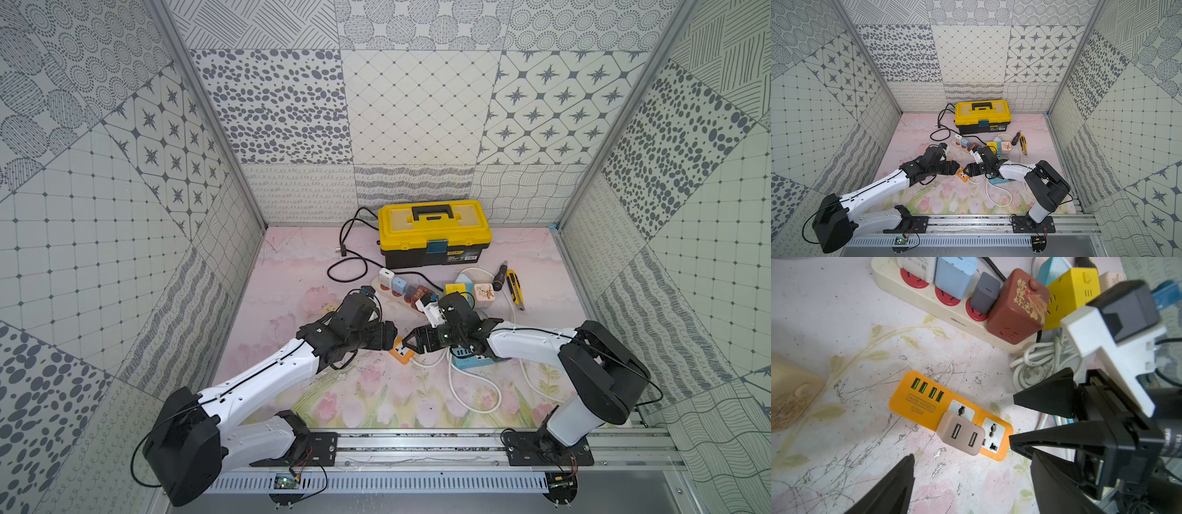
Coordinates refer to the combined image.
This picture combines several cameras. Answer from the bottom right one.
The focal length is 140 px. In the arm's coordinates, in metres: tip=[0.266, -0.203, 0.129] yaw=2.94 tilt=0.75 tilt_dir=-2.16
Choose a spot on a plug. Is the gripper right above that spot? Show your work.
Plug: at (961, 432)
Where the gripper would land: (959, 450)
Offset right in the picture ≈ 0.001 m
Offset up in the picture ≈ 0.015 m
Picture right, in the arm's axes = (cos(yaw), sin(yaw)) = (cos(2.94), sin(2.94)) = (-0.980, 0.200)
Picture up, in the arm's axes = (-sin(yaw), cos(yaw)) = (-0.200, -0.980)
Move = offset right * picture right + offset up * picture up = 0.001 * (-0.980, 0.200) + 0.015 * (-0.200, -0.980) = (-0.004, -0.014) m
New position = tip + move = (0.266, -0.203) + (-0.004, -0.014) = (0.262, -0.217) m
Length of the move = sqrt((-0.004)^2 + (-0.014)^2) = 0.015 m
Lined up (within 0.02 m)? 0.015 < 0.02, so yes
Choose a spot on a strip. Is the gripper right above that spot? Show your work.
Strip: at (924, 399)
Where the gripper would land: (959, 450)
Offset right in the picture ≈ -0.032 m
Offset up in the picture ≈ 0.047 m
Picture right, in the arm's axes = (cos(yaw), sin(yaw)) = (cos(2.94), sin(2.94)) = (-0.980, 0.200)
Picture up, in the arm's axes = (-sin(yaw), cos(yaw)) = (-0.200, -0.980)
Move = offset right * picture right + offset up * picture up = -0.032 * (-0.980, 0.200) + 0.047 * (-0.200, -0.980) = (0.022, -0.052) m
New position = tip + move = (0.266, -0.203) + (0.022, -0.052) = (0.288, -0.255) m
Length of the move = sqrt(0.022^2 + (-0.052)^2) = 0.056 m
Lined up (within 0.02 m)? 0.056 >= 0.02, so no
